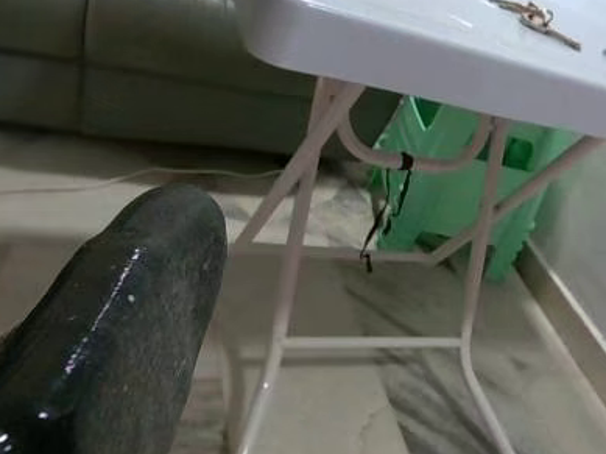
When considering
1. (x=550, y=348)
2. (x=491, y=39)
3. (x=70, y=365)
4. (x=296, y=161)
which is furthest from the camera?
(x=550, y=348)

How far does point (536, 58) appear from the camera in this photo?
42.6cm

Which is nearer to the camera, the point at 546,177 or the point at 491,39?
the point at 491,39

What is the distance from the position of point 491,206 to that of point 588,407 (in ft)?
1.580

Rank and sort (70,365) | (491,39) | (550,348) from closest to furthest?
(70,365)
(491,39)
(550,348)

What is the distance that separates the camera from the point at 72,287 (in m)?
0.072

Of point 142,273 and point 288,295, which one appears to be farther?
point 288,295

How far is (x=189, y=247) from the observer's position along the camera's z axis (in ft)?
0.284

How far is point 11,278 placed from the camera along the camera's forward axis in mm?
1091

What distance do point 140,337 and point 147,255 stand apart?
1.0 centimetres

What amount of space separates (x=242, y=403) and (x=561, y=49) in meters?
0.734

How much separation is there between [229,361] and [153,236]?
1.014 m

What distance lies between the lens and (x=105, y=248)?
0.079 metres

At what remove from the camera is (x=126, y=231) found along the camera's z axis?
8.2 cm

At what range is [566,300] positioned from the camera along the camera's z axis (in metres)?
1.300

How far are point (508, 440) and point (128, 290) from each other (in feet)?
3.521

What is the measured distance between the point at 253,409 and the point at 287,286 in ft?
0.578

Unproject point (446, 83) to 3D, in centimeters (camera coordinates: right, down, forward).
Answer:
(9.2, -9.2, 39.4)

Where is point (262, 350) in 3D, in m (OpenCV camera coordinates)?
(-0.063, 0.203, 1.100)

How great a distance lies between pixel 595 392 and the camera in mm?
1221

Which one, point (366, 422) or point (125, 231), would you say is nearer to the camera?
point (125, 231)

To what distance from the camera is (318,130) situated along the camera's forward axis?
0.777 meters

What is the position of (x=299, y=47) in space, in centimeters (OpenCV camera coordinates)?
(-0.1, -10.5, 36.7)
